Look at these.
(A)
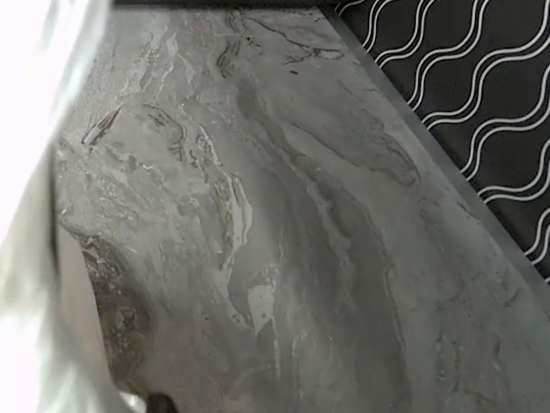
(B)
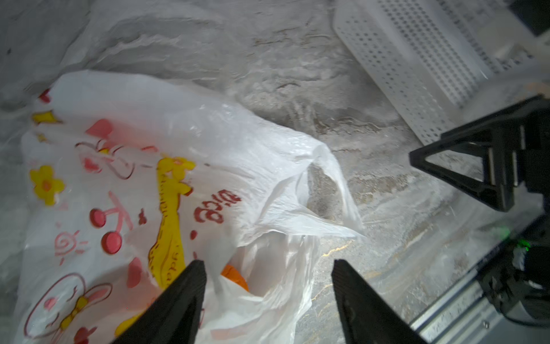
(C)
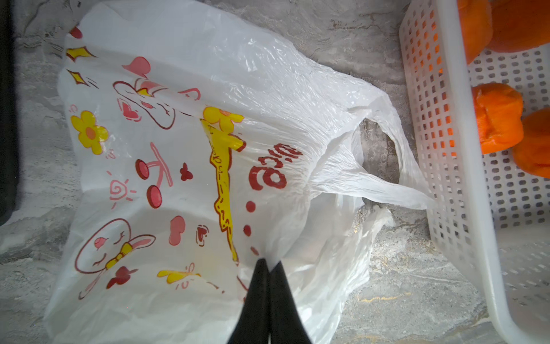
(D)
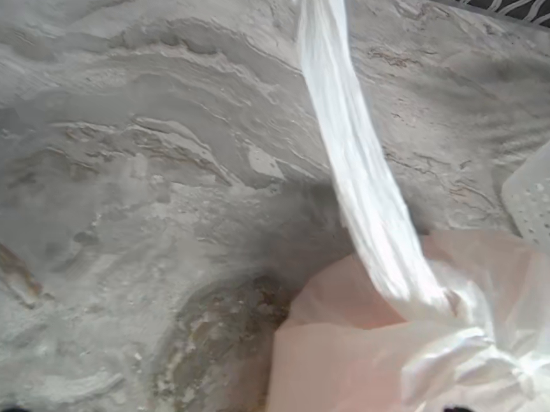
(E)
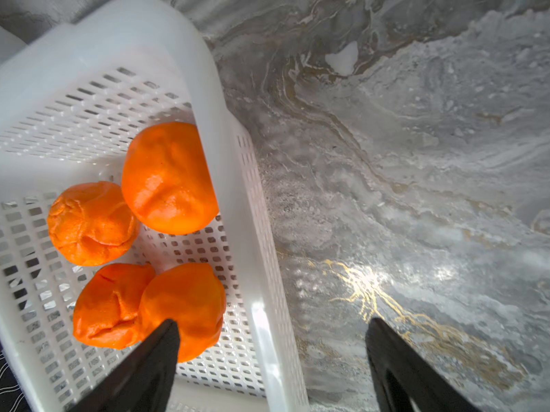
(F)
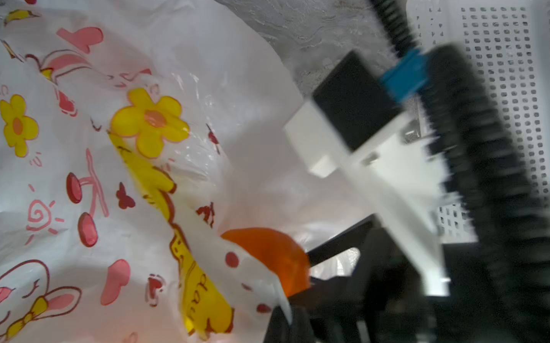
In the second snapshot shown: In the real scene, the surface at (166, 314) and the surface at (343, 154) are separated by 12.0 inches, point to point.
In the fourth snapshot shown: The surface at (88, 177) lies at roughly 10.5 inches from the camera.
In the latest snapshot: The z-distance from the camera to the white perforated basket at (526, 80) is 12.4 inches.
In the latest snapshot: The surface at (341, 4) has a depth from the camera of 11.6 inches.
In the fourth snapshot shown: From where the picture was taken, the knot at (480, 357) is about 7.5 inches away.
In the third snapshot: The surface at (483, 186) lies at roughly 6.5 inches from the camera.
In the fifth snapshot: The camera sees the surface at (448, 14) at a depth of 5.2 inches.
